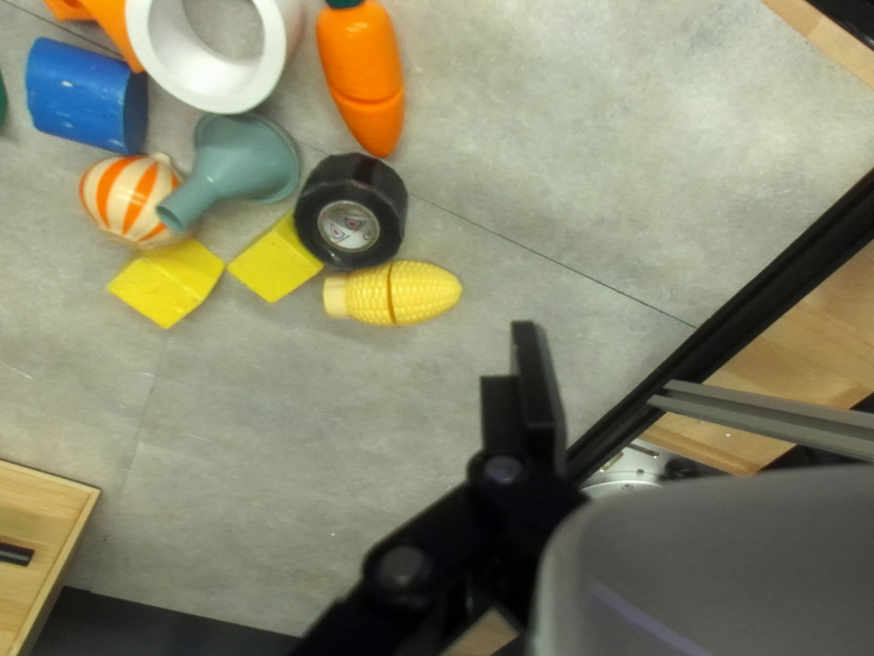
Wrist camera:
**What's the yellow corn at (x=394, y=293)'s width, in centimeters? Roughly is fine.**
About 4 centimeters.

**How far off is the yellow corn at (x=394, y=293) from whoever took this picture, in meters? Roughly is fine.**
0.36 meters.

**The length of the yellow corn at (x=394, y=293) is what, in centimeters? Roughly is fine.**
Probably 8 centimeters.

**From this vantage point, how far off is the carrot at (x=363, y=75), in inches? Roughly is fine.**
Looks like 11 inches.

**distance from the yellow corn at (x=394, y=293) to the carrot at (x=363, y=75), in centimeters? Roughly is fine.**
About 12 centimeters, straight-line.

